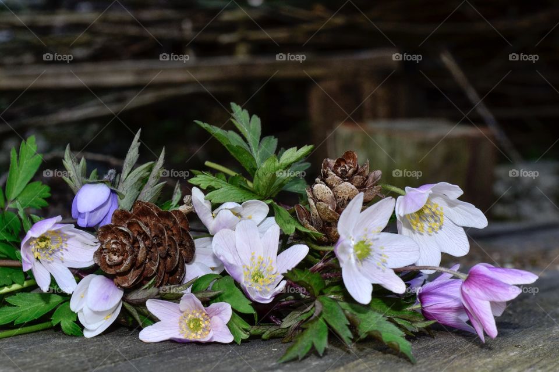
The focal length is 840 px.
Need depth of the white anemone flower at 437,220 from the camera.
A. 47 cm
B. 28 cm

B

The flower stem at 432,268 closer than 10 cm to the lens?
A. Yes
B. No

B

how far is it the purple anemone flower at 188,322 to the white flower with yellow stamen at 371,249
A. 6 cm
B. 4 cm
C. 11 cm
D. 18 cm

A

